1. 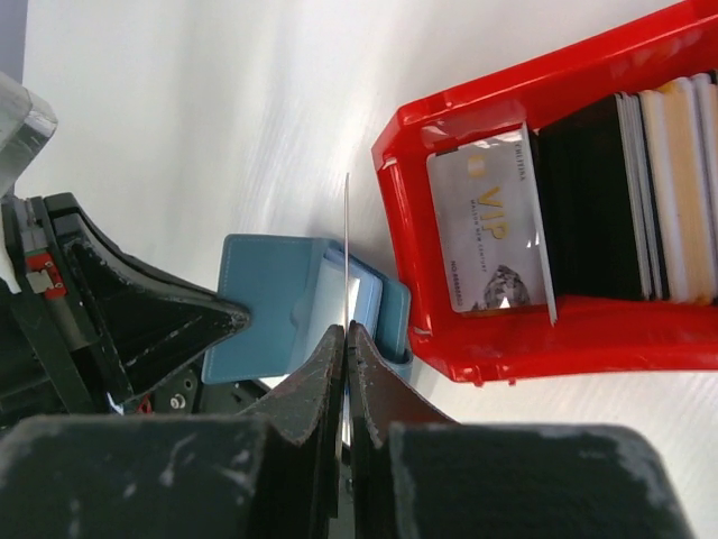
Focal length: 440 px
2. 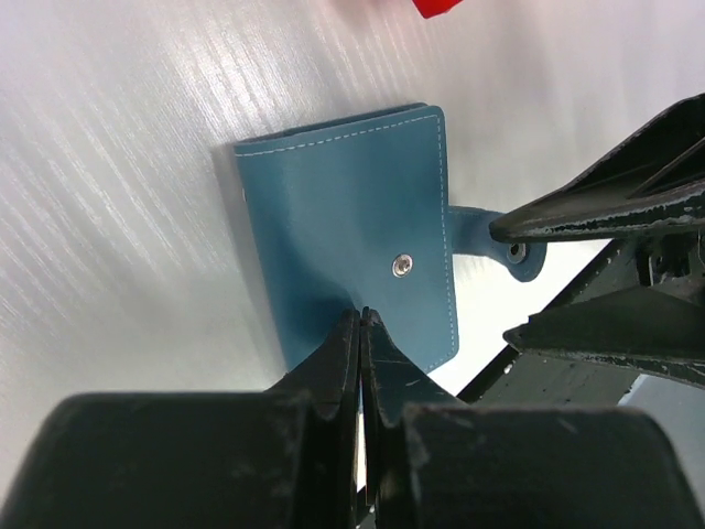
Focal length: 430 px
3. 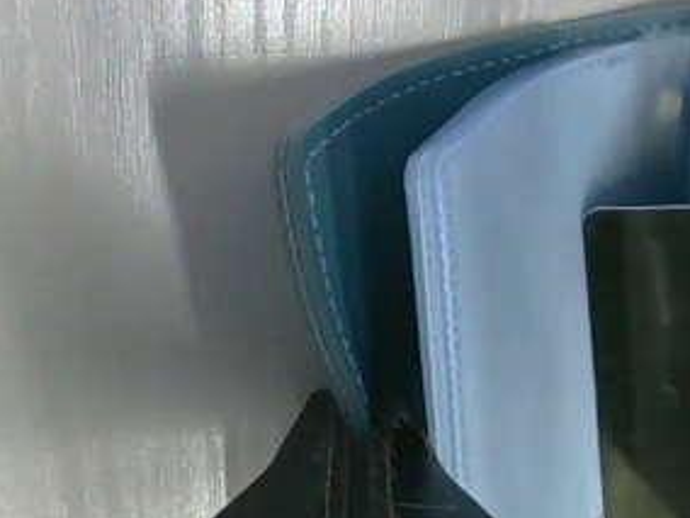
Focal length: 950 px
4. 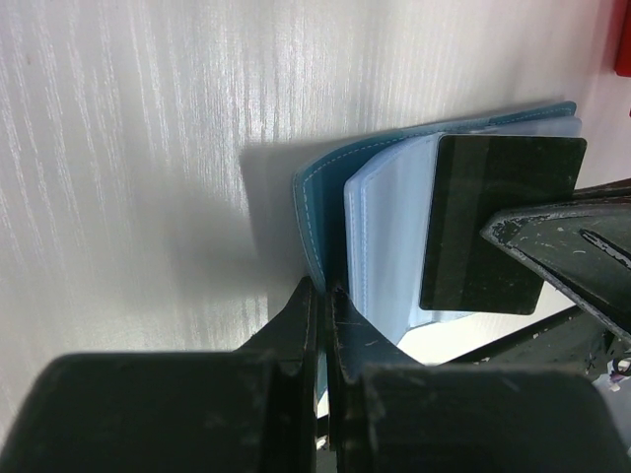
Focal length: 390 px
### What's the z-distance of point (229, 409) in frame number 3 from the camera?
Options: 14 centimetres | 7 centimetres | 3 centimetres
14 centimetres

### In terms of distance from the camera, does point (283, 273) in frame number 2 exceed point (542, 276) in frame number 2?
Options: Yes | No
No

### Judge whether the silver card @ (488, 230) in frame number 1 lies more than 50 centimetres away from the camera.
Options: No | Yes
No

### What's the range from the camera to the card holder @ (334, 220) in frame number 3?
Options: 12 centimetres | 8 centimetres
12 centimetres

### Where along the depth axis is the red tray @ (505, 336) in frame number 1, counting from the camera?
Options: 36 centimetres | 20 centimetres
20 centimetres

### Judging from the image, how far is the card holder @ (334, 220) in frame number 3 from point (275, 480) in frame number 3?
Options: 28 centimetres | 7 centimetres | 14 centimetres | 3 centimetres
3 centimetres

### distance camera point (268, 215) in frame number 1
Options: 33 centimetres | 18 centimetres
33 centimetres

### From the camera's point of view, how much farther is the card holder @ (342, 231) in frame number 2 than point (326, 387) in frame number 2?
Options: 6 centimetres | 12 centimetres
6 centimetres

